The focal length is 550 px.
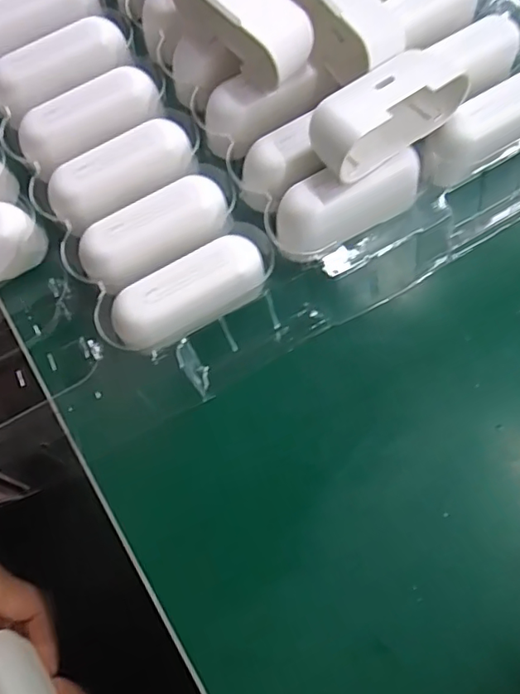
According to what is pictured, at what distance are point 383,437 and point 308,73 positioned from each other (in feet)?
0.509

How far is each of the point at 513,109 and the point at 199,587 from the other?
227mm

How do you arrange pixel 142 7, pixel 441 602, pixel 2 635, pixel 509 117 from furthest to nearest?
pixel 2 635
pixel 142 7
pixel 509 117
pixel 441 602

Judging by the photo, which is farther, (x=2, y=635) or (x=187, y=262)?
(x=2, y=635)

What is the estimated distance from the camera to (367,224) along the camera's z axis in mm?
230

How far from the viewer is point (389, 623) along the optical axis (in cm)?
20.3

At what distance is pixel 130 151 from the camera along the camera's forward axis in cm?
22.3

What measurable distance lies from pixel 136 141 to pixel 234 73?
51 mm

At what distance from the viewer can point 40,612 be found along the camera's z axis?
0.309 meters

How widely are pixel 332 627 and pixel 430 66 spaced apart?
0.718 feet

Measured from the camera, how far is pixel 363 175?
214 mm

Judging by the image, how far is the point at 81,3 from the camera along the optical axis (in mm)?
244

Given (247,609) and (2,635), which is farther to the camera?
(2,635)

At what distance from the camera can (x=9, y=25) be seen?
0.790 feet

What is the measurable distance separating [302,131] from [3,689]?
304 mm

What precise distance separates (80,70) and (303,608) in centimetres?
23.6

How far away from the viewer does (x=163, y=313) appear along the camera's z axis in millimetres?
206

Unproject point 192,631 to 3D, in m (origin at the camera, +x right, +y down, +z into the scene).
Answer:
(-0.025, 0.106, 0.204)

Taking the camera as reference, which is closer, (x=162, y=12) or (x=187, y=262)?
(x=187, y=262)

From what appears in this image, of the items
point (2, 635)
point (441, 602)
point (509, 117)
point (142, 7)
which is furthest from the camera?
point (2, 635)

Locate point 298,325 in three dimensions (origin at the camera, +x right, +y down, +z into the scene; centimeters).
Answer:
(1.6, -0.9, 22.8)

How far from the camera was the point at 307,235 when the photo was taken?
220 mm

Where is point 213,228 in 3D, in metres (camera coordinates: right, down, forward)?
(-0.018, -0.047, 0.216)
